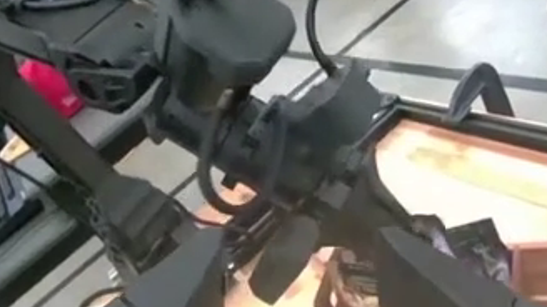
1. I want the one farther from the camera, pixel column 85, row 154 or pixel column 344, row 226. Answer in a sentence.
Of pixel column 85, row 154 and pixel column 344, row 226, the more remote from the camera is pixel column 85, row 154.
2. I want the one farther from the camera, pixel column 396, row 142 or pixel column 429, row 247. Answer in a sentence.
Of pixel column 396, row 142 and pixel column 429, row 247, the more remote from the camera is pixel column 396, row 142.
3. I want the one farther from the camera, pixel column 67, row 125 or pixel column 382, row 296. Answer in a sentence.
Of pixel column 67, row 125 and pixel column 382, row 296, the more remote from the camera is pixel column 67, row 125.
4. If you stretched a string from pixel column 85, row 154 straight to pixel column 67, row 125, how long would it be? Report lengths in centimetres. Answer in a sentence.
The actual distance between pixel column 85, row 154 and pixel column 67, row 125 is close to 3.6 cm.
